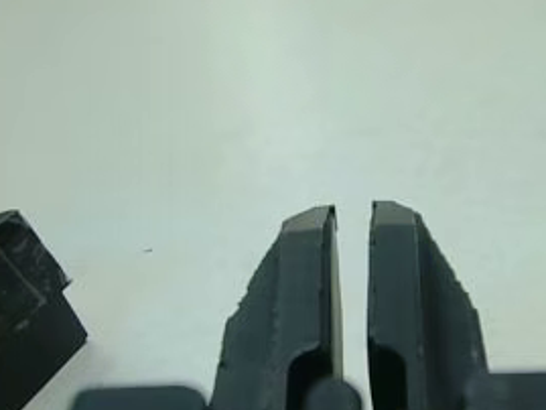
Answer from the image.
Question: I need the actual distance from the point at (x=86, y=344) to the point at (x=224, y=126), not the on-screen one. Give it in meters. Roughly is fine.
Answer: About 0.15 m

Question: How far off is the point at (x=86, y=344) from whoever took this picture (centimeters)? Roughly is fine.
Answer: About 19 cm

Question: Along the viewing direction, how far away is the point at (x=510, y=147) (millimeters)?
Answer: About 224 mm

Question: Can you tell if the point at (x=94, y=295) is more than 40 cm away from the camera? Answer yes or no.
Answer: No

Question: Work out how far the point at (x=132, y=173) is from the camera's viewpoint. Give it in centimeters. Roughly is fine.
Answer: About 29 cm

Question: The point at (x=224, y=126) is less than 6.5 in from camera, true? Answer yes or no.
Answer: No

